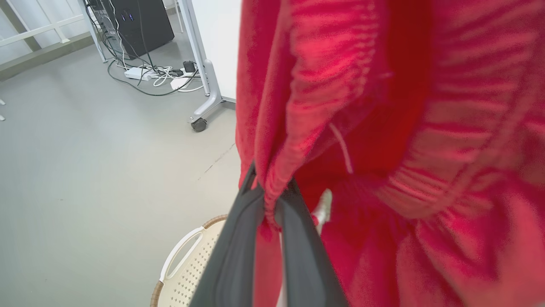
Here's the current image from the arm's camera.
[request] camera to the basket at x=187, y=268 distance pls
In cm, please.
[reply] Along the camera's viewing axis, the basket at x=187, y=268 is 42.2 cm out.
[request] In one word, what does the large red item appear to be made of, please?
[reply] Fabric
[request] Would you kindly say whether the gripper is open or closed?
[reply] Closed, pinching something
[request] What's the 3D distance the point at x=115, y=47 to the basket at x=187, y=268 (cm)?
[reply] The straight-line distance between the point at x=115, y=47 and the basket at x=187, y=268 is 181.4 cm.
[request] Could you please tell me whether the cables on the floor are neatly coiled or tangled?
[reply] Loosely tangled
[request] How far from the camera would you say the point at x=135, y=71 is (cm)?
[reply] The camera is separated from the point at x=135, y=71 by 140.7 cm.
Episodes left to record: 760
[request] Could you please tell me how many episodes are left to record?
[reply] There are 760 episodes left to record.
